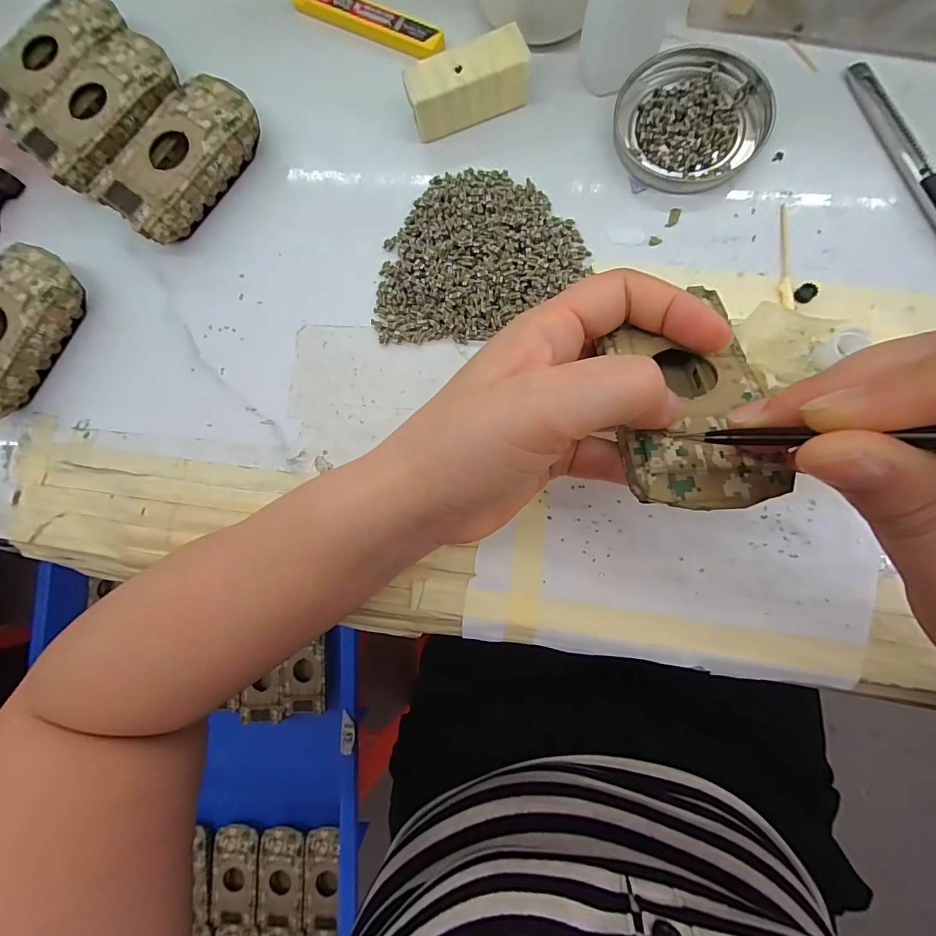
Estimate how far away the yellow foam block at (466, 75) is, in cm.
24.2
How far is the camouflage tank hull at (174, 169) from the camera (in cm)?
25.6
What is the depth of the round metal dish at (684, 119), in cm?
23.5
